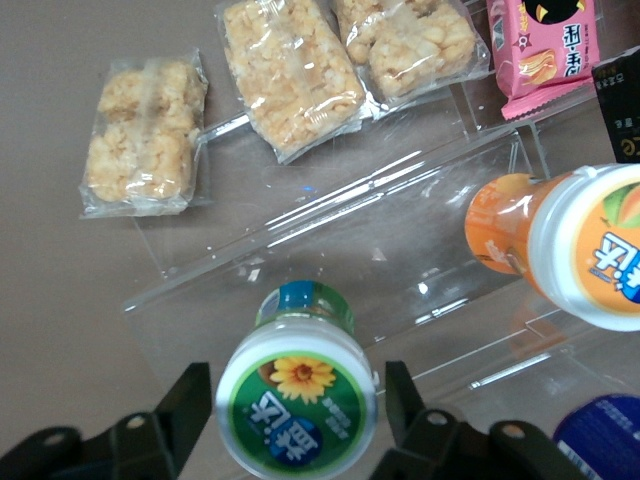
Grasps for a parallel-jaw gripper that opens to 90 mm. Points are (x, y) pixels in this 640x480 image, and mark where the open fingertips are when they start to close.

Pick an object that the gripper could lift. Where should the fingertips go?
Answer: [[88, 129], [218, 130]]

